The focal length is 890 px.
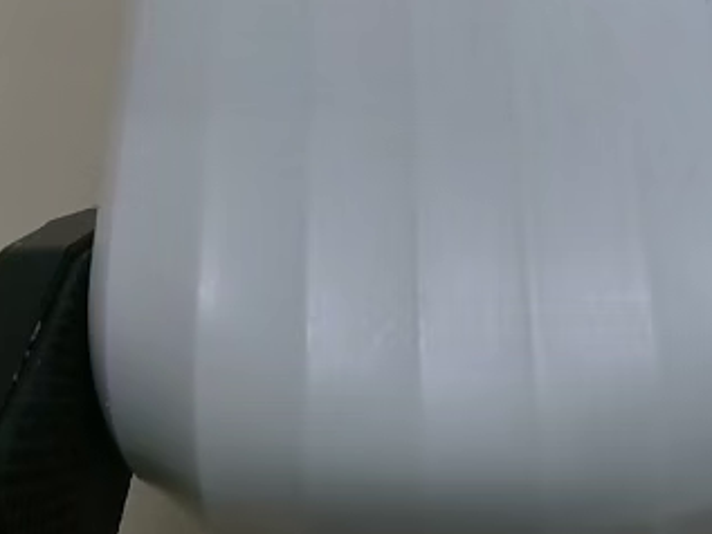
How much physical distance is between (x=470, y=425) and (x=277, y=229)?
2.0 cm

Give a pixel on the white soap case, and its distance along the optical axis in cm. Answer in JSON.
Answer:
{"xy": [468, 153], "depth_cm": 6.7}

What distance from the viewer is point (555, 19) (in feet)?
0.234

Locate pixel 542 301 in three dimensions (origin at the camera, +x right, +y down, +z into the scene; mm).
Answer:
(13, 2, 64)

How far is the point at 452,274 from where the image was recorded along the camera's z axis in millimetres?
65

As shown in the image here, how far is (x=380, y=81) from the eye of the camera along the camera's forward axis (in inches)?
2.76

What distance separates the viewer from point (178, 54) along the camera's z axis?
7.1 centimetres

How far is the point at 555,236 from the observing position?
65 millimetres

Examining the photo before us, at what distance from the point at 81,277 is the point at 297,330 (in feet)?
0.068

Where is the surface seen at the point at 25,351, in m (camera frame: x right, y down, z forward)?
(-0.023, 0.006, 0.064)

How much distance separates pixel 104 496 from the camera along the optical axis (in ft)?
0.251

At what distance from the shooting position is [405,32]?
7.2 centimetres

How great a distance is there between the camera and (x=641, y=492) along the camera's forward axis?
0.206 ft
